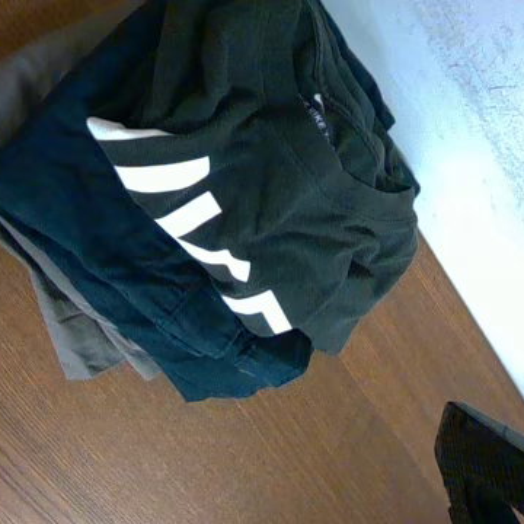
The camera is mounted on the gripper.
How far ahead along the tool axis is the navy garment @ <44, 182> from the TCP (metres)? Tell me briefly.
The gripper's remaining advance to be level with the navy garment @ <44, 182> is 0.201 m.
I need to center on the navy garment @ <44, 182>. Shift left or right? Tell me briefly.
To grasp the navy garment @ <44, 182>, the jaws have to slide left.
